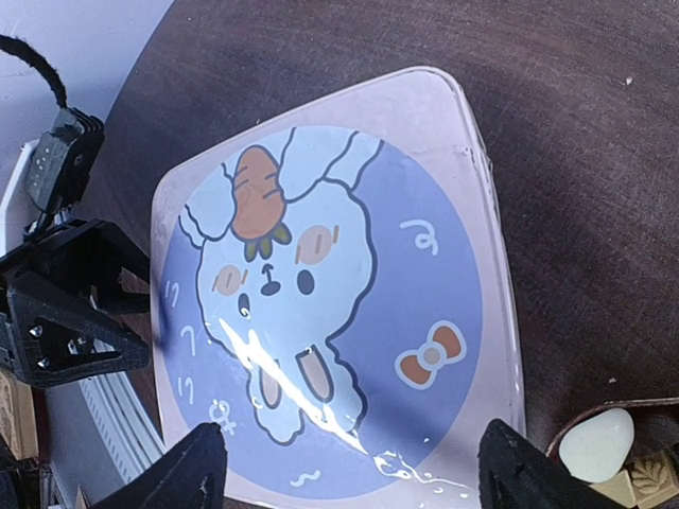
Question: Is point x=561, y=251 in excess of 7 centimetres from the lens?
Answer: yes

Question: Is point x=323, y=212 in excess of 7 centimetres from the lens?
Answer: yes

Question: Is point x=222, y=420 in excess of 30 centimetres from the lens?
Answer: no

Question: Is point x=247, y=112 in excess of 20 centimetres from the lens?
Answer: yes

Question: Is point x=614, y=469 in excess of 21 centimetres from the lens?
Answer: no

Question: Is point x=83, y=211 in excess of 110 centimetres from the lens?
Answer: no

